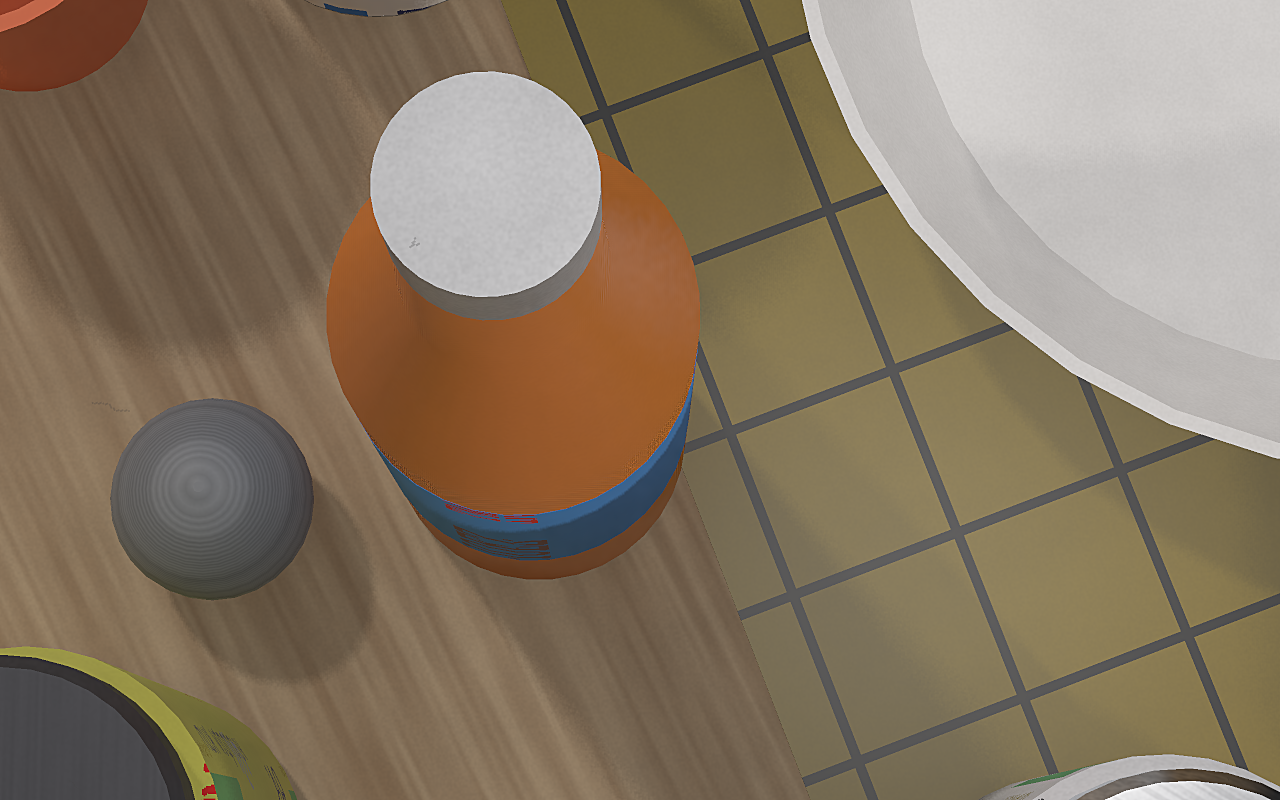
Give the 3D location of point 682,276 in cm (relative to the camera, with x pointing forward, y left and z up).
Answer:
(48.1, -0.7, 2.0)

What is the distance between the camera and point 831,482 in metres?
0.622

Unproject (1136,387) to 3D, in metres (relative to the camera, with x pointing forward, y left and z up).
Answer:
(0.580, -0.095, 0.002)

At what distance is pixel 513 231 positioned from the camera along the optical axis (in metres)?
0.394

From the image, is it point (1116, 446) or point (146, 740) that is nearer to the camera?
point (146, 740)

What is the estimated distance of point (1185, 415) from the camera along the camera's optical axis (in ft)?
1.898

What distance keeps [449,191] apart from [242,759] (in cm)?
17.9

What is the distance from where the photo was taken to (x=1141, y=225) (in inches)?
24.65

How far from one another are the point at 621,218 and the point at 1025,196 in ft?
0.612

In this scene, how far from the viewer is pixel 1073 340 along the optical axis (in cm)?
58.7

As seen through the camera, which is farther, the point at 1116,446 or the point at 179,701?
the point at 1116,446

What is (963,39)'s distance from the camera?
632mm

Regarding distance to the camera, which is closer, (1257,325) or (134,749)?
(134,749)

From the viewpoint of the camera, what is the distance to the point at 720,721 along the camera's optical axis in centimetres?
61.5

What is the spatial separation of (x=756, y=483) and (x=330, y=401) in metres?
0.089

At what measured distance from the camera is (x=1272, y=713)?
0.615 meters

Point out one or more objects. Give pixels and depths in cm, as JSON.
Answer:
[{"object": "bottle", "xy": [516, 329], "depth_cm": 42.0}]

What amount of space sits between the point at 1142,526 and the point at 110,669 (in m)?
0.230
